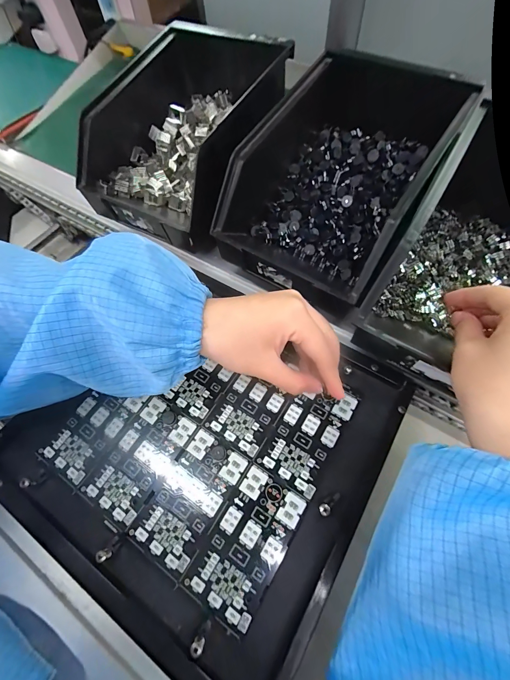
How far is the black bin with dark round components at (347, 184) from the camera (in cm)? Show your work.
Edges: (390, 59), (277, 286)
Actual size ≈ 25.0 cm
Apparent size = √((390 - 277)² + (286 - 59)²) = 254 px
Focal length ≈ 300 px
Depth = focal length · actual size / apparent size = 300 · 25.0 / 254 = 29.5 cm
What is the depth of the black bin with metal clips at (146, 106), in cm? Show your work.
Edges: (218, 30), (123, 223)
Actual size ≈ 24.6 cm
Apparent size = √((218 - 123)² + (223 - 30)²) = 215 px
Depth = focal length · actual size / apparent size = 300 · 24.6 / 215 = 34.3 cm
